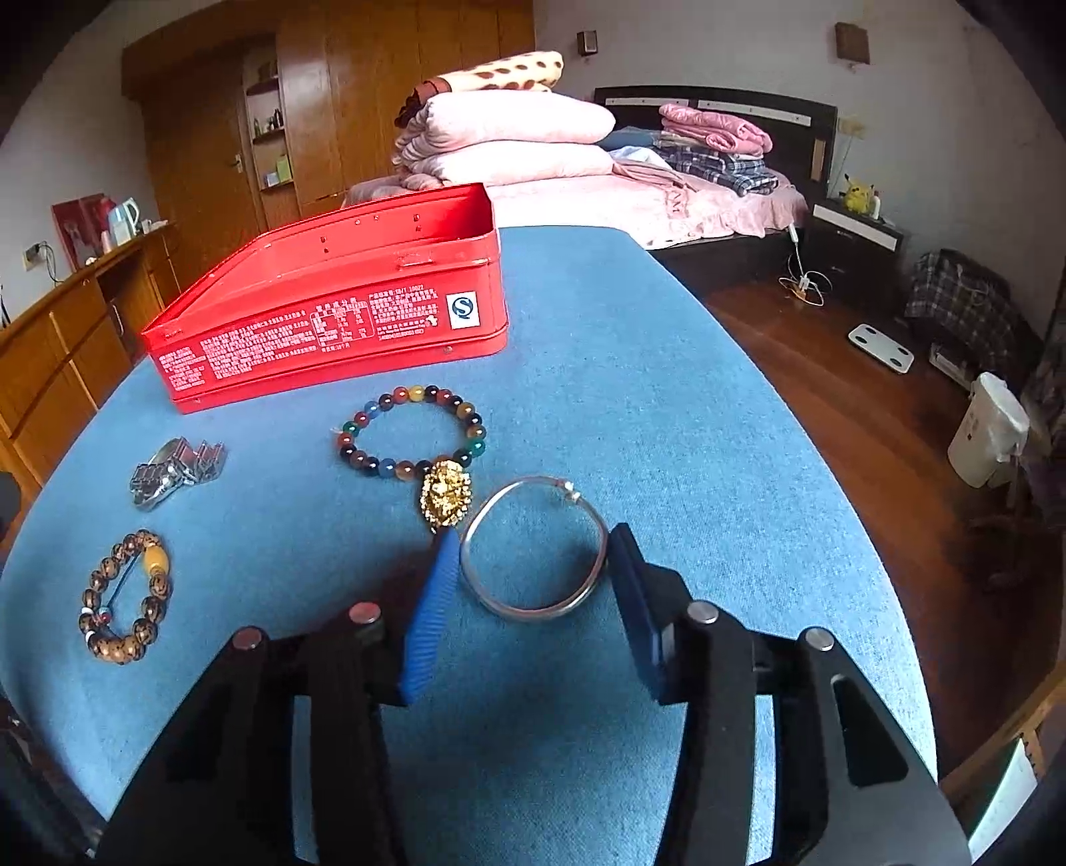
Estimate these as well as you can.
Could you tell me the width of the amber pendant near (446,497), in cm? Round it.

2 centimeters

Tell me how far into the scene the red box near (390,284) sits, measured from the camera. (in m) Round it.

0.19 meters

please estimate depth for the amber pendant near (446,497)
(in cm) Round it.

14 centimeters

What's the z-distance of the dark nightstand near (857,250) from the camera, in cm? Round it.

128 centimeters

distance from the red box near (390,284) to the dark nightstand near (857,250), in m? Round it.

2.04 meters

